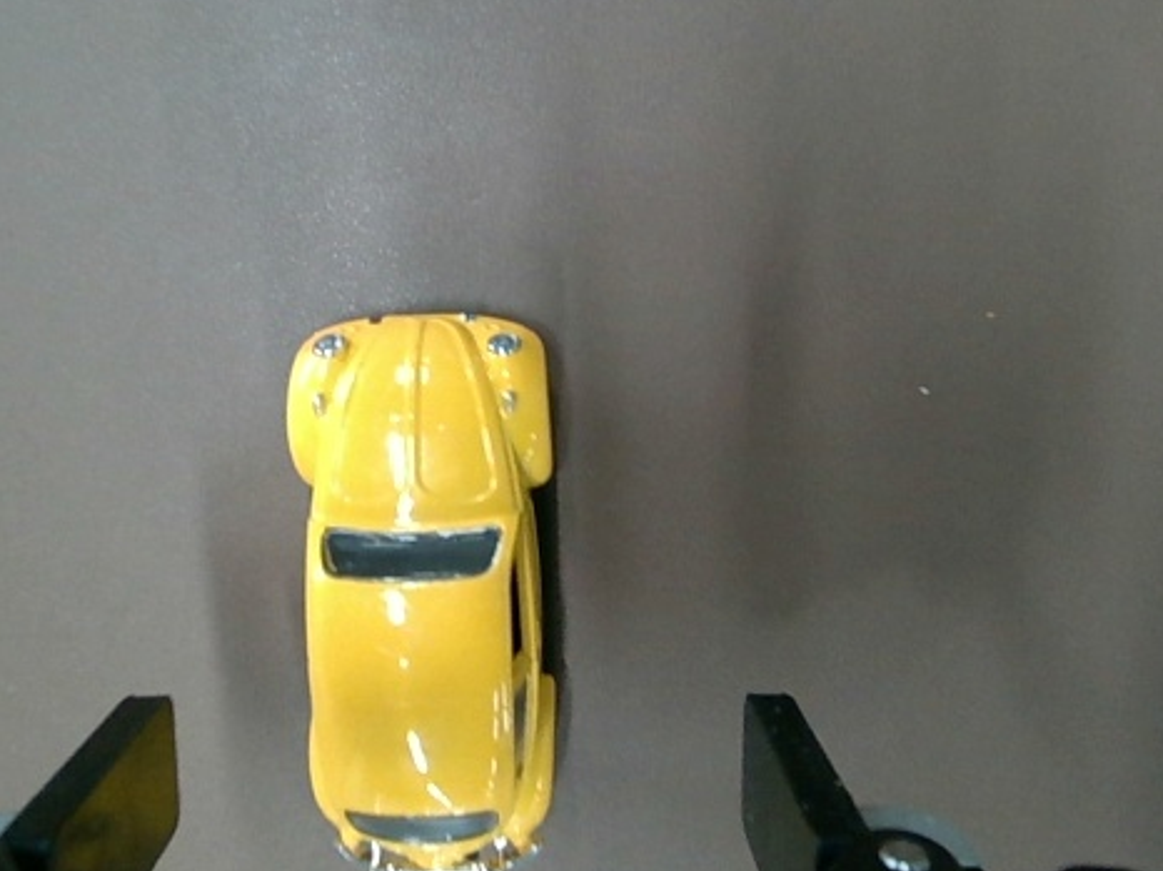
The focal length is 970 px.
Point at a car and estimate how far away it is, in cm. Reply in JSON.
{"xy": [418, 410], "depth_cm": 15.0}
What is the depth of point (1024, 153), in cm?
17.7
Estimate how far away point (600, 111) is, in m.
0.18
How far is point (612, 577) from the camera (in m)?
0.19
